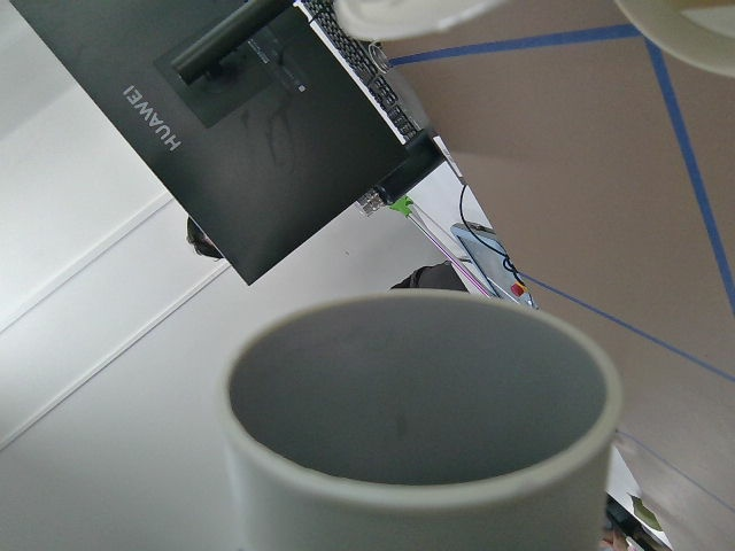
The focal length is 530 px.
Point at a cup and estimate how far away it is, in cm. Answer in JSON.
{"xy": [396, 419], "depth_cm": 15.1}
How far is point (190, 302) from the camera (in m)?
2.647
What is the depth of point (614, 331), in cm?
72.9
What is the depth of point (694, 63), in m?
0.171
